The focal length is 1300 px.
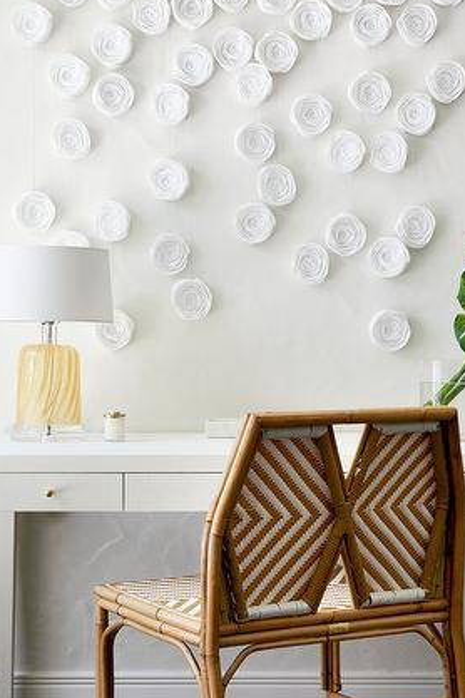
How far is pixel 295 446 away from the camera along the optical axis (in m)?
2.57

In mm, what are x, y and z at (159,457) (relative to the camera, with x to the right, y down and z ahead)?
(-166, 248, 2968)

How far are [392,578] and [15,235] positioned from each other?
145 centimetres

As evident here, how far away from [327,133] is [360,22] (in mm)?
306

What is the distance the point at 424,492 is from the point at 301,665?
99 cm

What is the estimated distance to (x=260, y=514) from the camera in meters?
2.56

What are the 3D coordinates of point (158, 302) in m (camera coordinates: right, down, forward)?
(-0.20, -0.13, 3.50)

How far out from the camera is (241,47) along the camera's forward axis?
3.46 meters

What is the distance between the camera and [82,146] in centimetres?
347

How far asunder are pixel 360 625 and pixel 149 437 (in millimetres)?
904

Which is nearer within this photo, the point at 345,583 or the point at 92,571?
the point at 345,583

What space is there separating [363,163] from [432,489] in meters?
1.09

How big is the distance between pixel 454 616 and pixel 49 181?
1.59 meters

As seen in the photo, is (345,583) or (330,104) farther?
(330,104)

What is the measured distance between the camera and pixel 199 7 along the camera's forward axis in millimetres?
3465

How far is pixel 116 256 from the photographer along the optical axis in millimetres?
3492

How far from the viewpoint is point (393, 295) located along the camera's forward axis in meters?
3.47

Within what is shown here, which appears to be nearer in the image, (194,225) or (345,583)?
(345,583)

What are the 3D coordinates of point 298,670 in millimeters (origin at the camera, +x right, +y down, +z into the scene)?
(179, 867, 3502)

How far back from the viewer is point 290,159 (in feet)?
11.4

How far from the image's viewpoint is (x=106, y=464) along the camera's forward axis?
2958 millimetres
